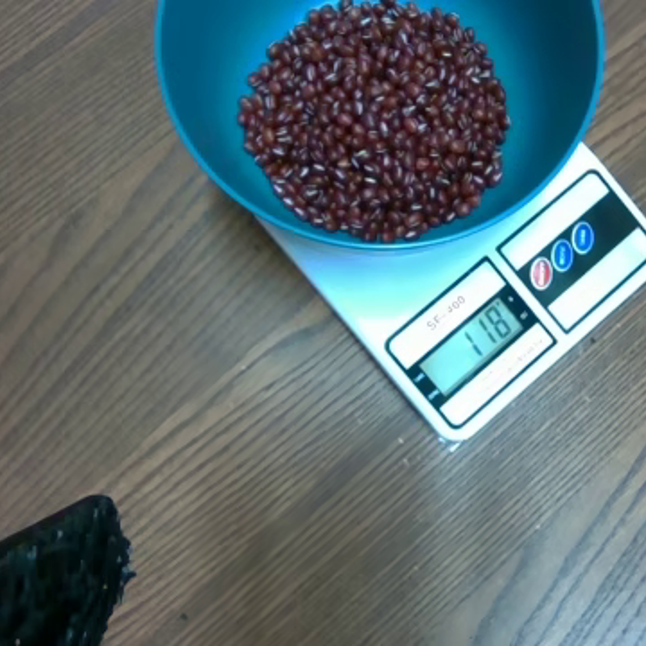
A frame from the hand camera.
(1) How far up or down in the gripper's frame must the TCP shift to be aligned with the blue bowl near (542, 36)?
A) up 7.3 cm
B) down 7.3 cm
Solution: A) up 7.3 cm
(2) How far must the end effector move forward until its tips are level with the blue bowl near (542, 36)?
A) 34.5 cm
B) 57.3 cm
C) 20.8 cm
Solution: C) 20.8 cm
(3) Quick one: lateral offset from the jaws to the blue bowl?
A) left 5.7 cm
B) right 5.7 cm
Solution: B) right 5.7 cm
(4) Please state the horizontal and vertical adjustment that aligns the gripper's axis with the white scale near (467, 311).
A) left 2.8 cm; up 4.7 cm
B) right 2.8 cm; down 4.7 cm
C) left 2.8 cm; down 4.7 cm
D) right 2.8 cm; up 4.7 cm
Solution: B) right 2.8 cm; down 4.7 cm
